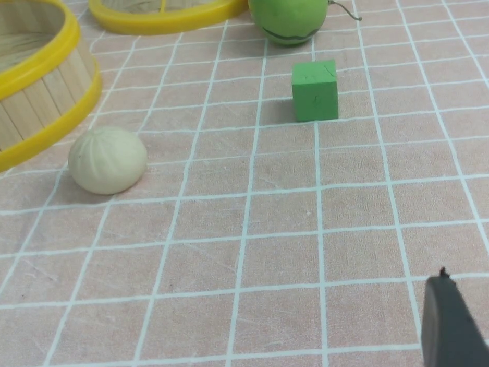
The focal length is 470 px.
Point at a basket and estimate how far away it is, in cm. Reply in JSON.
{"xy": [134, 17], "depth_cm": 52.3}
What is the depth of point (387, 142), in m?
0.352
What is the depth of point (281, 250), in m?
0.288
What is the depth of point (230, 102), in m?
0.411
